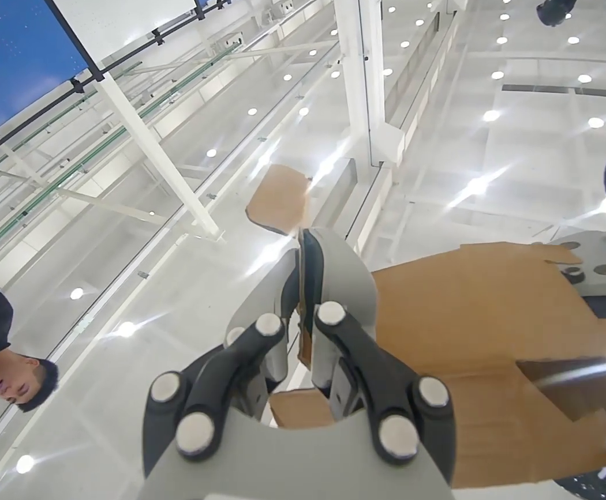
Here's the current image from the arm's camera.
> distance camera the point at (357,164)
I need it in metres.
4.64 m
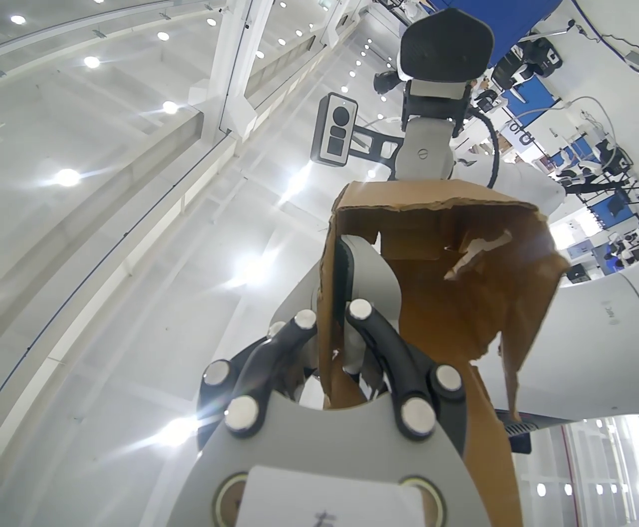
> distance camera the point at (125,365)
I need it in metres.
2.72 m
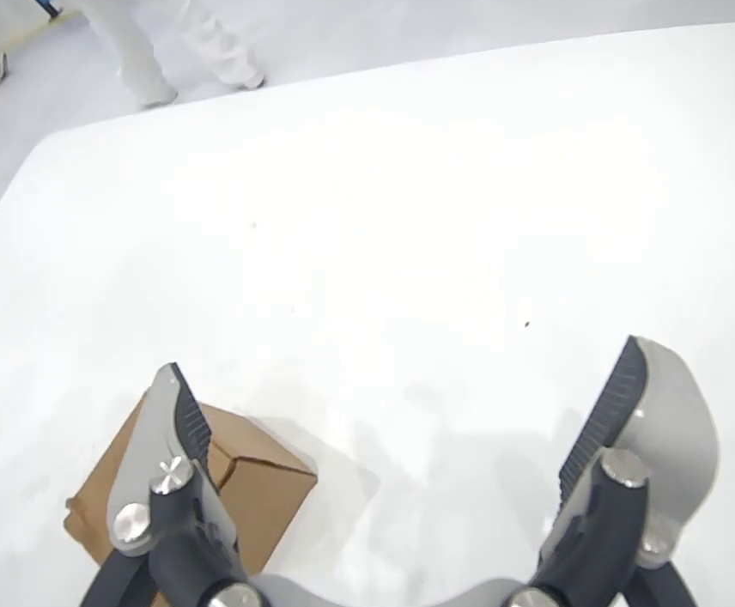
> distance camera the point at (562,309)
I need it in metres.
0.25 m
